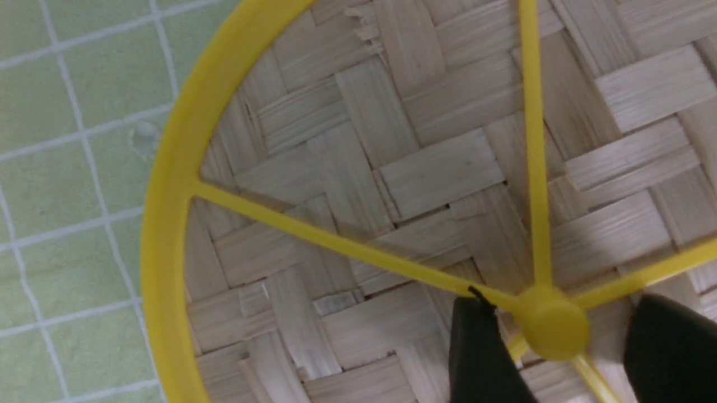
<question>How far off is the surface at (147, 114) from the surface at (191, 27)?
a) 4.6 centimetres b) 7.5 centimetres c) 2.8 centimetres</question>
<answer>a) 4.6 centimetres</answer>
<question>Say which is more distant from the camera: the surface at (199, 26) or the surface at (455, 322).
a) the surface at (199, 26) b) the surface at (455, 322)</question>
<answer>a) the surface at (199, 26)</answer>
<question>how far apart the surface at (455, 322) and the surface at (126, 130)
a) 2.3 centimetres b) 19.5 centimetres c) 4.8 centimetres d) 9.6 centimetres</question>
<answer>b) 19.5 centimetres</answer>
<question>Tell me the distance from the camera to the surface at (126, 130).
a) 24.0 centimetres b) 11.1 centimetres</question>
<answer>a) 24.0 centimetres</answer>
<question>distance from camera to the surface at (140, 331)?
a) 23.1 centimetres b) 37.7 centimetres</question>
<answer>a) 23.1 centimetres</answer>
